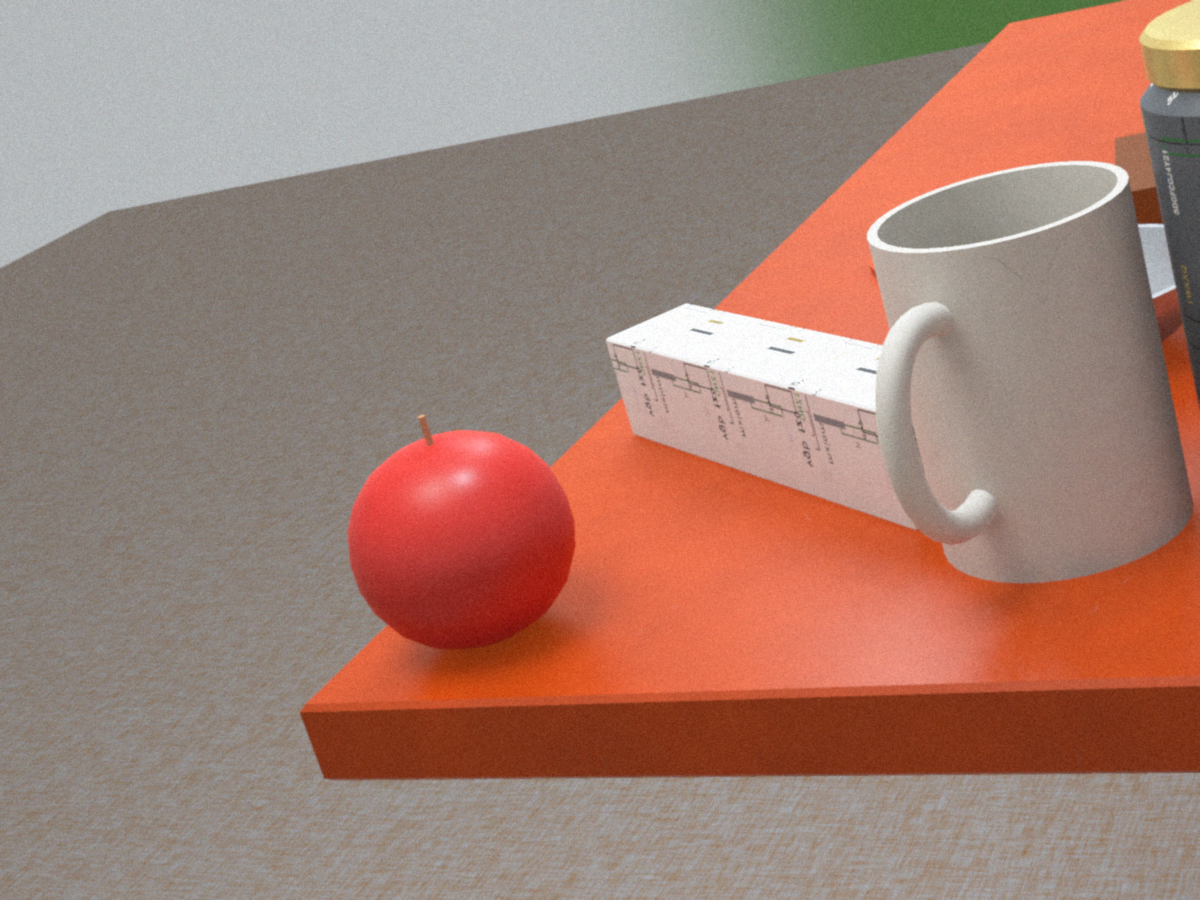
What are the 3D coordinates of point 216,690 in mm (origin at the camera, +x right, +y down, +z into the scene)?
(-512, 321, 2717)

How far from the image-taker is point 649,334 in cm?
81.5

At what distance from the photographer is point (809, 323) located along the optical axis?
0.917m

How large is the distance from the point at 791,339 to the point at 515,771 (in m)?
0.204

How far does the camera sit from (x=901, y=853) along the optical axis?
189.4 cm

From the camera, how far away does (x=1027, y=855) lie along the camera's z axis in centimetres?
183.4

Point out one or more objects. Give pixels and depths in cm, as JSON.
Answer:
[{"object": "mug", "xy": [1027, 375], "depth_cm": 58.8}]

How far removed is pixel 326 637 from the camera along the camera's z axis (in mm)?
2782

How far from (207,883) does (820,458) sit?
1661mm

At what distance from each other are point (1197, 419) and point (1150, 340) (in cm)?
10.3

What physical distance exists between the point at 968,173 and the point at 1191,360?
490 mm

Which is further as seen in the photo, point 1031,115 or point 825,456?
point 1031,115

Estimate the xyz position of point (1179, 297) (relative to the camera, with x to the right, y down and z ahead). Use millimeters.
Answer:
(172, -45, 603)

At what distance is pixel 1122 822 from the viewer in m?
1.841

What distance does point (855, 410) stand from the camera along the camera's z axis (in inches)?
26.58

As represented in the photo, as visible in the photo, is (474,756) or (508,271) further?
(508,271)

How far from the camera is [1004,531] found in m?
0.611

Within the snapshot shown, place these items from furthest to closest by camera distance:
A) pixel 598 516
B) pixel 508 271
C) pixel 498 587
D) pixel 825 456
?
pixel 508 271
pixel 598 516
pixel 825 456
pixel 498 587
